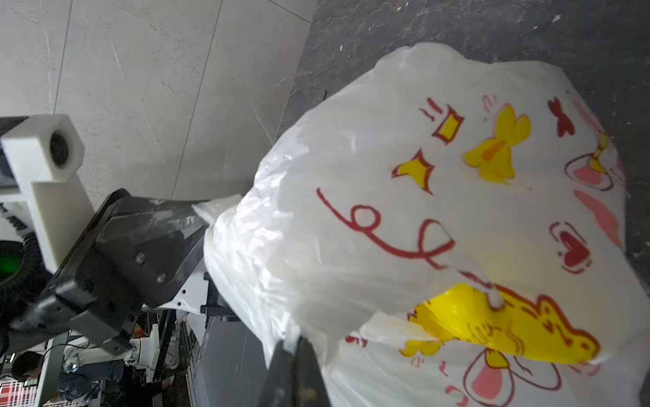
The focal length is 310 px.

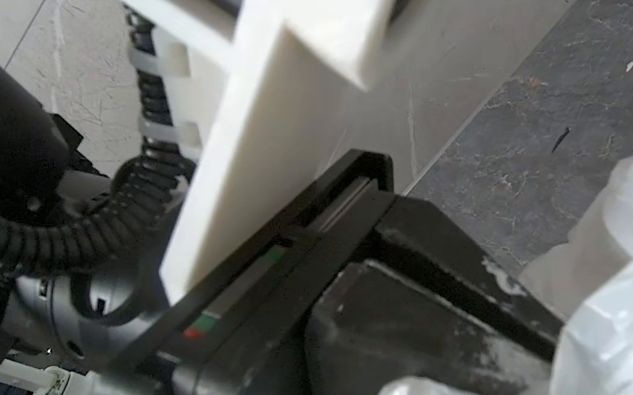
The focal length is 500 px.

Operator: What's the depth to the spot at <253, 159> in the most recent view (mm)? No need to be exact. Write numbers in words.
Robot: Ninety-three millimetres.
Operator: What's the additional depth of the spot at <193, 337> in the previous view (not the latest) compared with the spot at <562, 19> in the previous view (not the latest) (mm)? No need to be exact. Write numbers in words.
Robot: Six hundred forty millimetres.
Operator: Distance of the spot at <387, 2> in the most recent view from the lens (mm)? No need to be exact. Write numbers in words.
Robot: Sixty-eight millimetres.
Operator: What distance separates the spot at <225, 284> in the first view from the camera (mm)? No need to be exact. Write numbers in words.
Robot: One hundred twenty-seven millimetres.
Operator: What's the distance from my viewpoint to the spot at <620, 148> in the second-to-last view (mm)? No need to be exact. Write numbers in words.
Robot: Two hundred fifty-two millimetres.
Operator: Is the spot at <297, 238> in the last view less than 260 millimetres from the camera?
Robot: Yes.
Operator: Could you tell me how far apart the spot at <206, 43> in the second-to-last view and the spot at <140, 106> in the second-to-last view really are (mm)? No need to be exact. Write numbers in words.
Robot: One hundred eighty-six millimetres.
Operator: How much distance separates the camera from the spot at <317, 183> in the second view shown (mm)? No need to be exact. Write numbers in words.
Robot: One hundred thirty-one millimetres.
